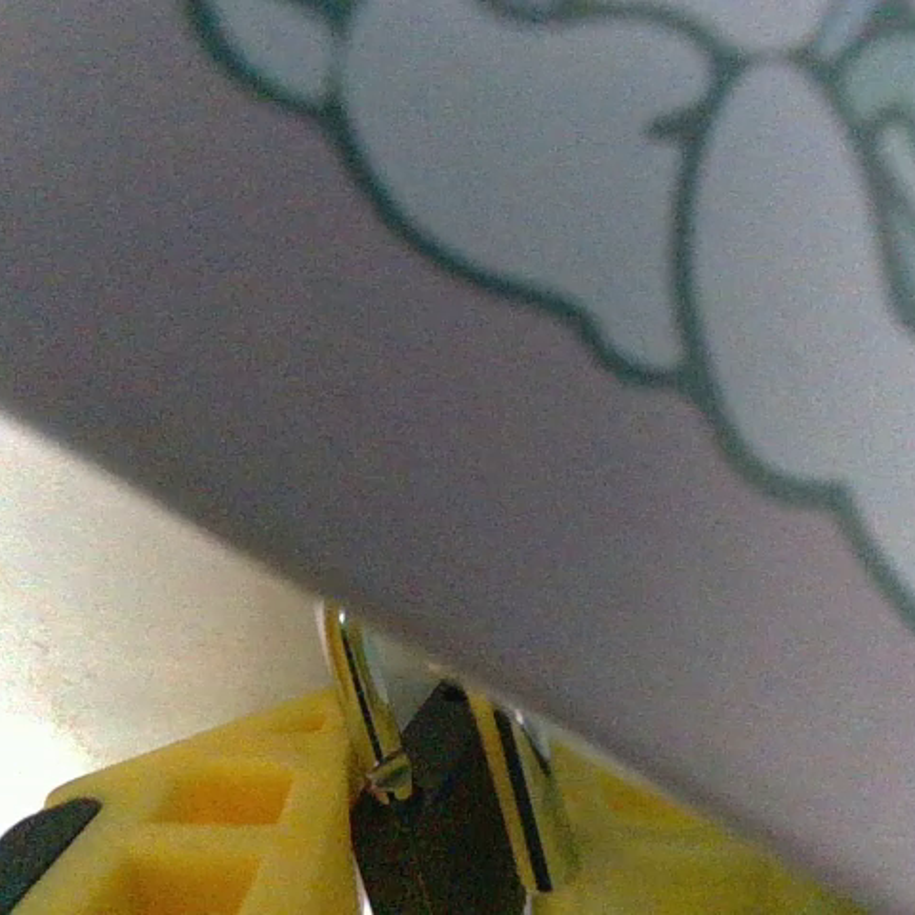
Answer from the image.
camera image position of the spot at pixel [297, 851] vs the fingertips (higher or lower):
Lower.
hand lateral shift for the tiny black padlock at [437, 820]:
1 millimetre to the left.
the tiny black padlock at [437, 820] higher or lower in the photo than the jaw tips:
Lower.
